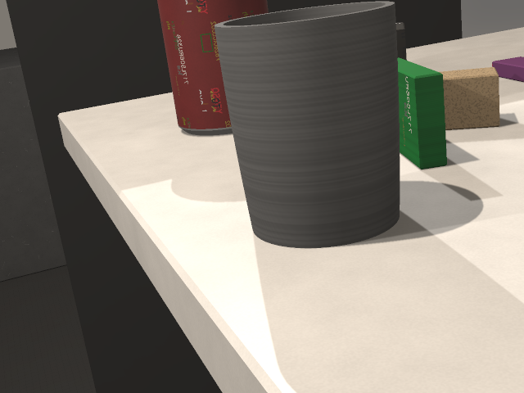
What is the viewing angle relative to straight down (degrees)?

72

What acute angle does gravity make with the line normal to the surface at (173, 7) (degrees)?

90

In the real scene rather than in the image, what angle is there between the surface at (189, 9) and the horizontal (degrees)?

90

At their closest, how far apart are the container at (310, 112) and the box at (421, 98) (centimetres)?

3.6

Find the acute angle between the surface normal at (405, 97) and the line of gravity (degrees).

90

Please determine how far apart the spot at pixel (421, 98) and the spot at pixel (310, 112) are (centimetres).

9.4

